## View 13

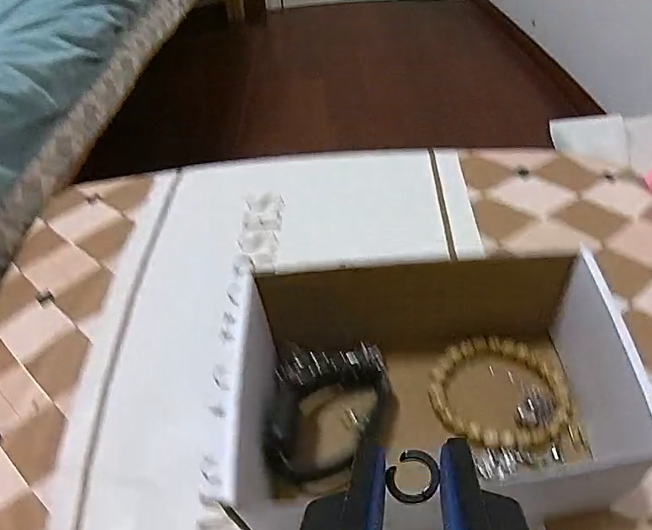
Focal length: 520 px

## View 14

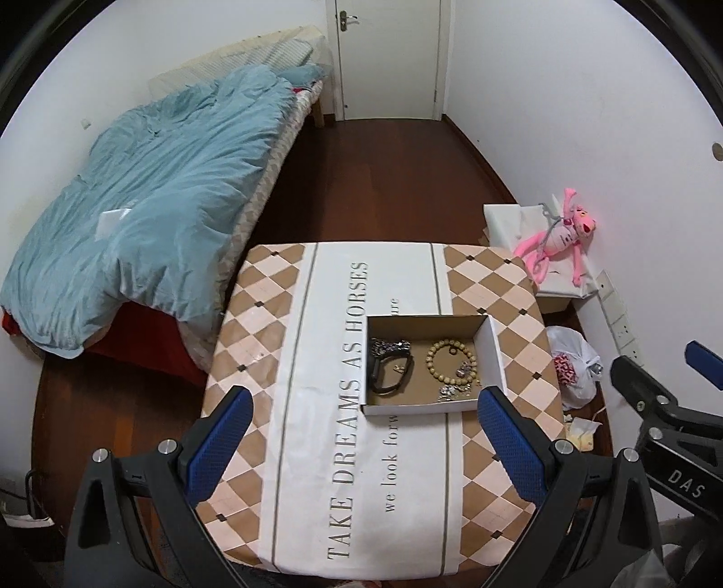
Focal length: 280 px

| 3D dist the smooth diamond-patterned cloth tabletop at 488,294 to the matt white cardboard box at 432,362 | 17.6 cm |
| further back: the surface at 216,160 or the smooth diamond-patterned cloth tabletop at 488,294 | the surface at 216,160 |
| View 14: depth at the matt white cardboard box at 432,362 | 39.5 cm |
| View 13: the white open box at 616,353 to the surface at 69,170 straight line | 62.9 cm |
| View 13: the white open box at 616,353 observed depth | 21.2 cm |
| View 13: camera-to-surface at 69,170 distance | 59.9 cm |
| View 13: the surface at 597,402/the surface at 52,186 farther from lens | the surface at 52,186 |
